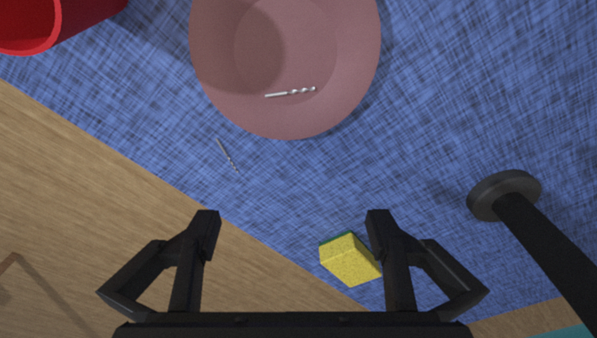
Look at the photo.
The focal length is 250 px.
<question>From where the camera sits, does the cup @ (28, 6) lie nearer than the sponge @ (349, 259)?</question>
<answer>Yes.</answer>
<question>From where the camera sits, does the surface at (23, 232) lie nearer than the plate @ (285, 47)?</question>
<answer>No.</answer>
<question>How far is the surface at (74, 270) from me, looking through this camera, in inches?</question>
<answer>77.5</answer>
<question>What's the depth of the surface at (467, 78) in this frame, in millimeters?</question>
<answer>273</answer>
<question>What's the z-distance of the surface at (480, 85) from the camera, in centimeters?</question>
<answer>27.8</answer>
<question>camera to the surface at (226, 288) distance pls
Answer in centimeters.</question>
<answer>220.3</answer>
